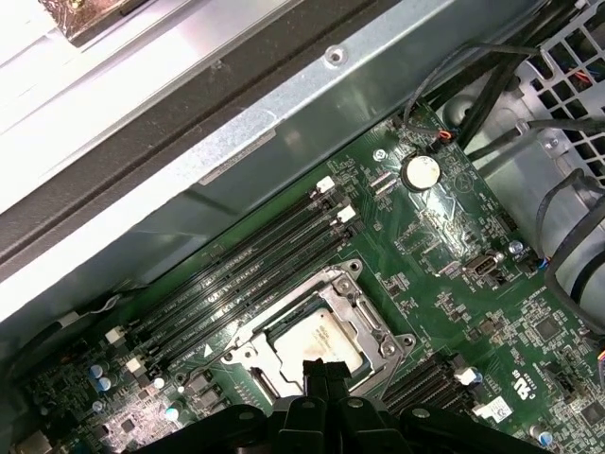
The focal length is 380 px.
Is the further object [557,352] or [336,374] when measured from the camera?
[557,352]

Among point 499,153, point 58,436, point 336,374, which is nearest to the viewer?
point 336,374

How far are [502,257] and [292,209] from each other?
126mm

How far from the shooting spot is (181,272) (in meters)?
0.227

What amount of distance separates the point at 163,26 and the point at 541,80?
25.0 cm

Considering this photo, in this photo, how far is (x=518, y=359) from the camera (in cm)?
22.7

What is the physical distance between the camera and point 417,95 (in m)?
0.196

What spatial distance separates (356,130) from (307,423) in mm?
167

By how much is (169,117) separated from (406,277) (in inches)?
7.19

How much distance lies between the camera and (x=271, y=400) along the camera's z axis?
219 millimetres

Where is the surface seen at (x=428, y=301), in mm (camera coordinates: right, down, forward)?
(77, 42, 228)

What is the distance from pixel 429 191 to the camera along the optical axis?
0.230 metres

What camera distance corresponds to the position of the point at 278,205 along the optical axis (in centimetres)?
22.7

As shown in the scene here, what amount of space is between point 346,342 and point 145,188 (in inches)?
6.62

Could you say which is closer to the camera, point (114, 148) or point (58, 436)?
point (114, 148)

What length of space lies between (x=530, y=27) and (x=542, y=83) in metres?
0.033

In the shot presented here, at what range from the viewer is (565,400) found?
0.225 meters

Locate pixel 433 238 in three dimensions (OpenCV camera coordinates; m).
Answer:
(0.080, 0.004, 0.229)

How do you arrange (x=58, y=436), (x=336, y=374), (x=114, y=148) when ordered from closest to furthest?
(x=114, y=148) < (x=336, y=374) < (x=58, y=436)

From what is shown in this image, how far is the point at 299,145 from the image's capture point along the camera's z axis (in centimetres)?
16.1

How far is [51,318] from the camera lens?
166 millimetres

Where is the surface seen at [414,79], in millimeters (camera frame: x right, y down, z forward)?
(57, -78, 191)

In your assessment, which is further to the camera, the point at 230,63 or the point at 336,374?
the point at 336,374
